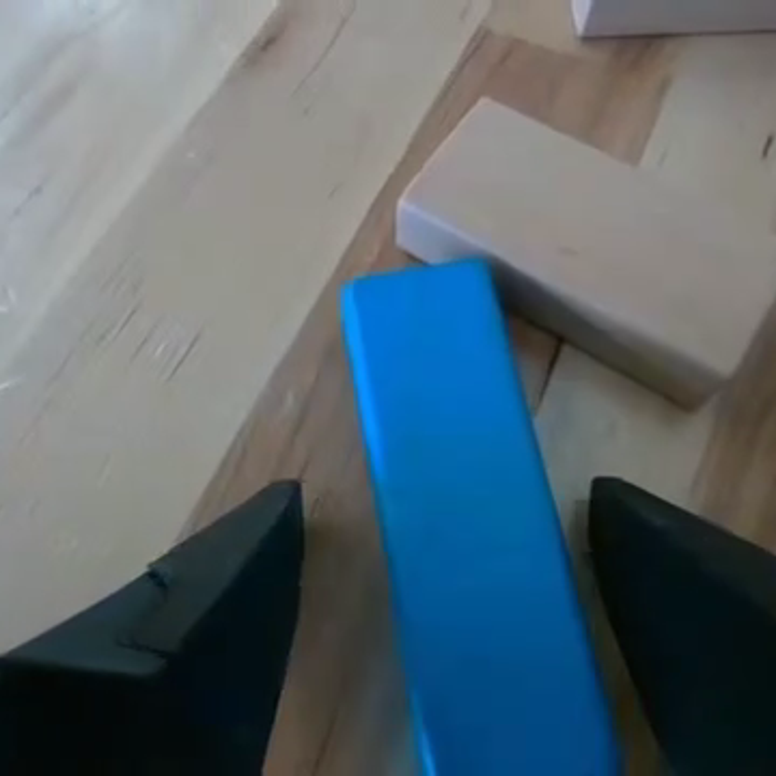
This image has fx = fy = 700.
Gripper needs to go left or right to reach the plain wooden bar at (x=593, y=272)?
right
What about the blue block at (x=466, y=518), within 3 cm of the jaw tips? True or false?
true
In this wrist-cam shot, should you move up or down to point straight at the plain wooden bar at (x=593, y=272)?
up
